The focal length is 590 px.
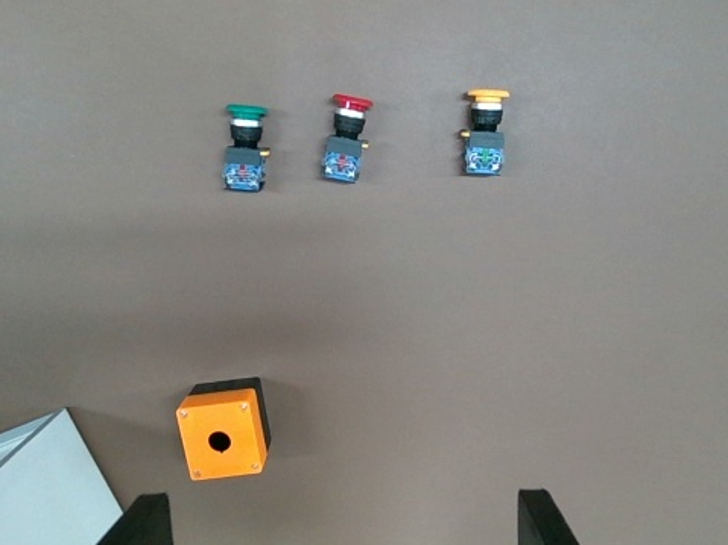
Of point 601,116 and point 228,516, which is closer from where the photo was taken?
point 601,116

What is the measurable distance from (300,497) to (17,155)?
0.454 metres

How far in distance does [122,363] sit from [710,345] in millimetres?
621

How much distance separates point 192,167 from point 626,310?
46.2 centimetres

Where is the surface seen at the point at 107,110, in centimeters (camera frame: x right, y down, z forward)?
(-24.2, -15.3, 56.5)

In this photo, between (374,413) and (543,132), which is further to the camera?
(374,413)

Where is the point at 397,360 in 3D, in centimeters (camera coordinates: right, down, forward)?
(3.5, 9.3, 61.6)

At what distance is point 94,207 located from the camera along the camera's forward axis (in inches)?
23.04

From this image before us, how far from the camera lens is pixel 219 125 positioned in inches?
22.33

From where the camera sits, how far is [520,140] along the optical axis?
0.566m

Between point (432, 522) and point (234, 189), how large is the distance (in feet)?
1.396

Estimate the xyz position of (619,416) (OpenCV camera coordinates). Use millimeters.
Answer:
(279, 158, 627)

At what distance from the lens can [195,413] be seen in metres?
0.559

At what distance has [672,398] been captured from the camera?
622mm

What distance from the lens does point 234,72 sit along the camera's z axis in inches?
21.91

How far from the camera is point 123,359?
61.7 cm

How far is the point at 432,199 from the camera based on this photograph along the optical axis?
0.580 metres

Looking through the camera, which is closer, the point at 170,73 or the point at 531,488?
the point at 170,73

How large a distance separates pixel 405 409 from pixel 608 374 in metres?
0.221

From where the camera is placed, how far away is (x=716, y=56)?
1.794 feet

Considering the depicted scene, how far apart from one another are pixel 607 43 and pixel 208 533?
0.661m
